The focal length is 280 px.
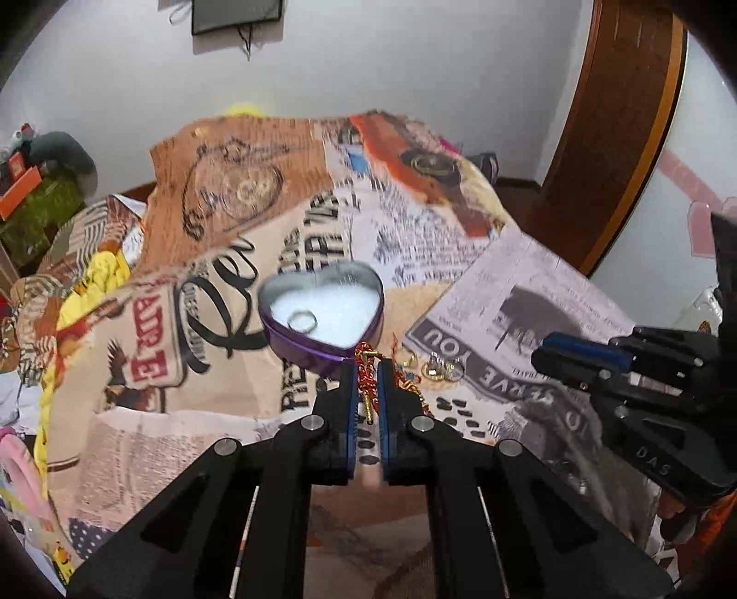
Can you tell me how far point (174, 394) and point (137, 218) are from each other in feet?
2.59

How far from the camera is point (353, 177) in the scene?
454mm

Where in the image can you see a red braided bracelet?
[367, 376]

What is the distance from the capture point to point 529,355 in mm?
217

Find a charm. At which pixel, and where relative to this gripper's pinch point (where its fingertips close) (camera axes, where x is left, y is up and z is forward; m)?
(435, 367), offset (-0.051, -0.019, 0.079)

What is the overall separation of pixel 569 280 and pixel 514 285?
0.296 ft

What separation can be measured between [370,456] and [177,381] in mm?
173

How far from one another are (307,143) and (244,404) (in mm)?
555

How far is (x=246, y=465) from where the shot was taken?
0.06 metres

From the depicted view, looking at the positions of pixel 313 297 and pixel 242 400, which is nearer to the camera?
pixel 242 400

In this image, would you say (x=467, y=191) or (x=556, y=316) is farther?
(x=467, y=191)

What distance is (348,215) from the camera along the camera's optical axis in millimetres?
346

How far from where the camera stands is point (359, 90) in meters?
1.13

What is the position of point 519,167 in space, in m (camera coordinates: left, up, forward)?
(-1.127, 0.973, 1.754)

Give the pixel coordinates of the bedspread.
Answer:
(138,438)

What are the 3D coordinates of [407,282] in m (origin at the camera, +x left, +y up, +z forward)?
(-0.038, 0.014, 0.276)

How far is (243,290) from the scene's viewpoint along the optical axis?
0.906 feet

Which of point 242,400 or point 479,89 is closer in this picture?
point 242,400

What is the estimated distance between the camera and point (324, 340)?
0.612 ft

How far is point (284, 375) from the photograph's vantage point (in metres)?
0.20

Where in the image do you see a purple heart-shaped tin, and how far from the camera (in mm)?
(323, 314), 212 mm
